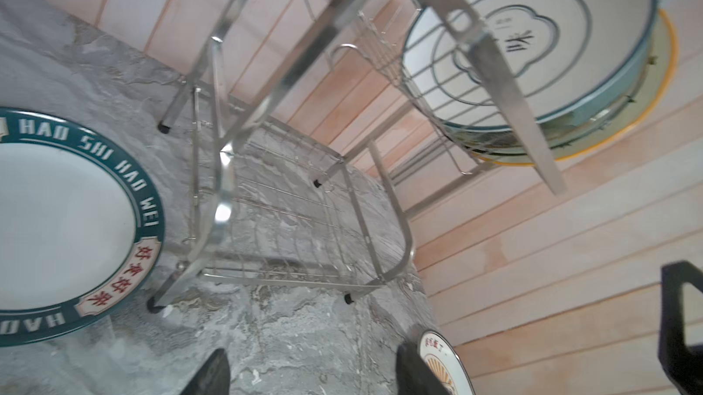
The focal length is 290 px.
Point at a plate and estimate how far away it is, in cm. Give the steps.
Pixel: (34, 214)
Opposite edges: (33, 112), (33, 342)
Apparent size = 342 - 112 = 230 px
Actual size ≈ 19.6 cm
Depth = focal length × actual size / apparent size = 290 × 19.6 / 230 = 24.7 cm
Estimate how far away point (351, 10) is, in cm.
16.9
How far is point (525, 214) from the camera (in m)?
0.663
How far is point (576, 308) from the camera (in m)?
0.571
